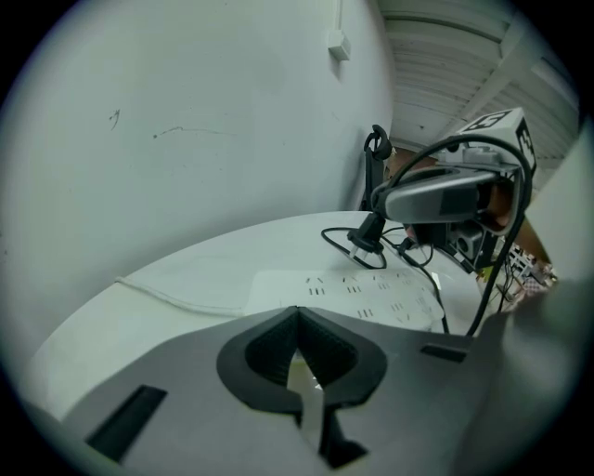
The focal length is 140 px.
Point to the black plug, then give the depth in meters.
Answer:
(364, 241), 0.112 meters

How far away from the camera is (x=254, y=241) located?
0.26 metres

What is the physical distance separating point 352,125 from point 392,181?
696 millimetres

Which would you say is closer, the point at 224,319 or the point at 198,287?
the point at 224,319

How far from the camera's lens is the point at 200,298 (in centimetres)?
14.4

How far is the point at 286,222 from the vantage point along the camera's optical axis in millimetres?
349

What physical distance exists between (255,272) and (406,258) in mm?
287

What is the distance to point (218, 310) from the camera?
0.447 ft

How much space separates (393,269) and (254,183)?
0.33 meters

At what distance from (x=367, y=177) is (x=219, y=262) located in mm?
712

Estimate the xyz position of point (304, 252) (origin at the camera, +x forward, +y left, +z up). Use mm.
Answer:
(246, -12, -24)

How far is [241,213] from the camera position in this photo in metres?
0.30

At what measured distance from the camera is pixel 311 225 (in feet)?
1.13

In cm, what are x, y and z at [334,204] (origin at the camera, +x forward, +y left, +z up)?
(73.4, -19.8, 19.0)

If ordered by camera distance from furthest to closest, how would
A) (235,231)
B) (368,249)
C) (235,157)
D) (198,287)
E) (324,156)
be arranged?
(324,156) → (235,231) → (235,157) → (198,287) → (368,249)

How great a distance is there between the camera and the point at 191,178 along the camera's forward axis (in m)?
0.19

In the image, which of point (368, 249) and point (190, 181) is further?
point (190, 181)

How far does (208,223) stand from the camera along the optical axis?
9.74 inches
